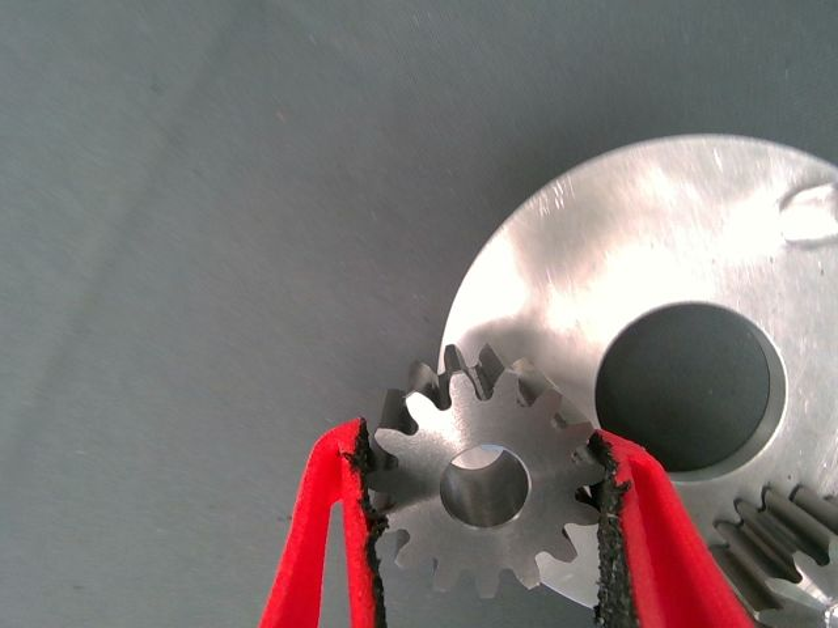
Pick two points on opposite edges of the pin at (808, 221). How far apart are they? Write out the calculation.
Physical size ~ 1.3 cm
Endpoints: (808, 189), (808, 245)
Apparent size = 245 - 189 = 56 px
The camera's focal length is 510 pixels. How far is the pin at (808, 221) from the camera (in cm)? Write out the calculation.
Depth = focal length * physical size / apparent size = 510 * 1.3 / 56 = 11.8 cm
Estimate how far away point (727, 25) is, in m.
0.134
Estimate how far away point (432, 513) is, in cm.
8.5
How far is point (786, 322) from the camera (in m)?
0.131
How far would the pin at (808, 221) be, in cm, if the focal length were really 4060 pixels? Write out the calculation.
Depth = focal length * physical size / apparent size = 4060 * 1.3 / 56 = 94.2 cm
